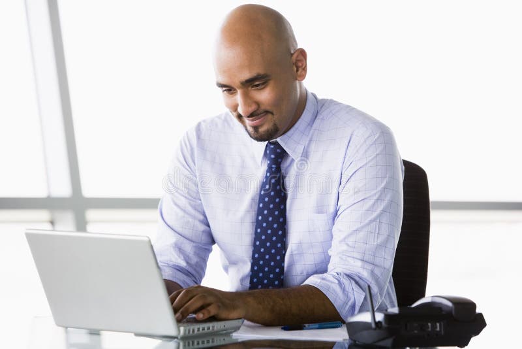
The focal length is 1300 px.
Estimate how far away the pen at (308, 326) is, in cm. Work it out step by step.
Edges: (281, 328), (342, 324)
True span parallel to the image plane ≈ 13.5 cm
Apparent span = √((342 − 281)² + (328 − 324)²) = 61 px
Depth = focal length × true span / apparent span = 1300 × 13.5 / 61 = 287.7 cm
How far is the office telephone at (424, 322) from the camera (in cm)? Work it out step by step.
Edges: (345, 325), (486, 323)
True span parallel to the image plane ≈ 28.6 cm
Apparent span = √((486 − 345)² + (325 − 323)²) = 141 px
Depth = focal length × true span / apparent span = 1300 × 28.6 / 141 = 263.7 cm
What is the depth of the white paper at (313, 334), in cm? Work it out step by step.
Edges: (233, 333), (347, 334)
True span parallel to the image plane ≈ 24.6 cm
Apparent span = √((347 − 233)² + (334 − 333)²) = 114 px
Depth = focal length × true span / apparent span = 1300 × 24.6 / 114 = 280.5 cm
